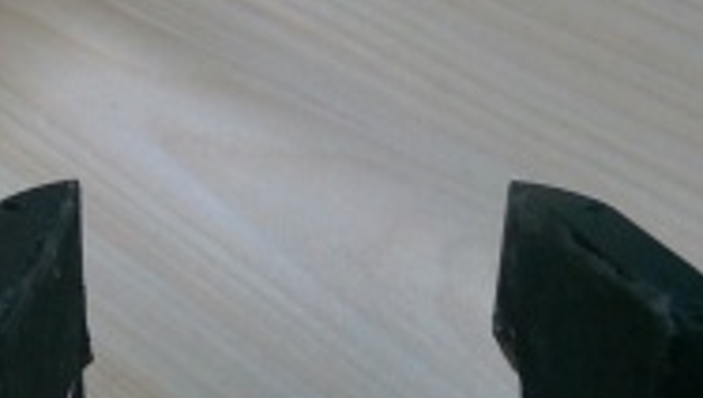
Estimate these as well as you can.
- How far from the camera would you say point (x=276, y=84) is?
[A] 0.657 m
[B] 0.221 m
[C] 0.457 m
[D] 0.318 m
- [B] 0.221 m
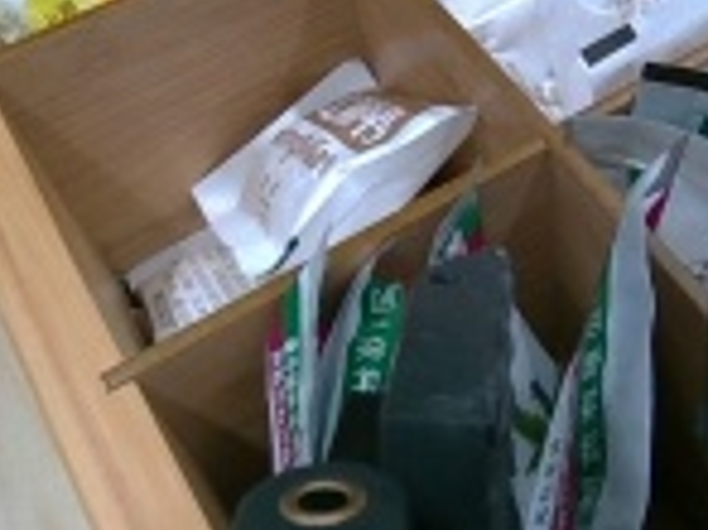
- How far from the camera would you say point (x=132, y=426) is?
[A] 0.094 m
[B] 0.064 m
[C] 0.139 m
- [C] 0.139 m
